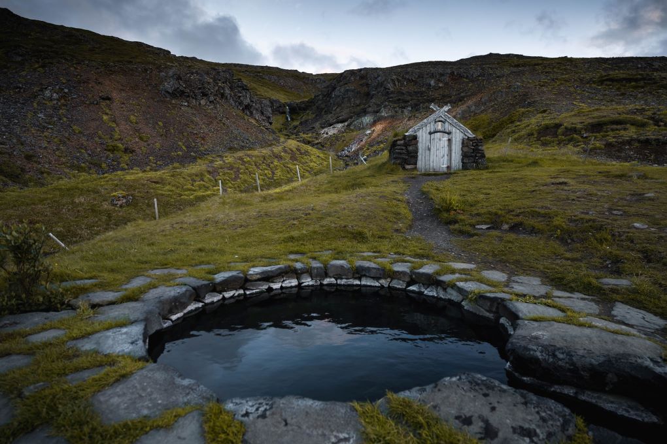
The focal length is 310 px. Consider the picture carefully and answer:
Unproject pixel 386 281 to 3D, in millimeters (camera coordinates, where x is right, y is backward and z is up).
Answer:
(1474, -8766, -1675)

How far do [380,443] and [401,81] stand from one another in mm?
77217

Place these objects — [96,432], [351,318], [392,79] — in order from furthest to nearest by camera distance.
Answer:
1. [392,79]
2. [351,318]
3. [96,432]

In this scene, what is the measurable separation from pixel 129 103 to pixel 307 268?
41.2m

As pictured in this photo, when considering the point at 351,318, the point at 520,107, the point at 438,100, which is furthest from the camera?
the point at 438,100

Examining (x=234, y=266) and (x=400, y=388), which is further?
(x=234, y=266)

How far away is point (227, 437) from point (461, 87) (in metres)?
69.2

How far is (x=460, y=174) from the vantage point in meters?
23.2

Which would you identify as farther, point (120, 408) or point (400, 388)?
point (400, 388)

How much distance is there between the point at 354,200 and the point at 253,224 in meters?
5.42

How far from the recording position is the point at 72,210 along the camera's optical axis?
19797mm

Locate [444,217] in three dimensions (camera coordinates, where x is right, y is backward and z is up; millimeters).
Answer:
(4813, -13516, 183)

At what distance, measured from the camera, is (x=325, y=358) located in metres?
5.83

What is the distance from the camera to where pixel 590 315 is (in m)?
5.52

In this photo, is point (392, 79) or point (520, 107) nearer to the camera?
point (520, 107)

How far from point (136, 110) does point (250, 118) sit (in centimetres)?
2142

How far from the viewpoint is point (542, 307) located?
5.78m

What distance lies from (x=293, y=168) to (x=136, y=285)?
1379 inches

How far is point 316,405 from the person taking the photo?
3713mm

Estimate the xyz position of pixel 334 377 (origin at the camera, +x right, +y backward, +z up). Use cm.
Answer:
(2, -531, -263)

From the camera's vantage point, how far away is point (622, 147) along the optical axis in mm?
24016

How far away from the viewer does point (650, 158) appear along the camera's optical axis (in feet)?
70.0

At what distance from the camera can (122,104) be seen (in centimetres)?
3769
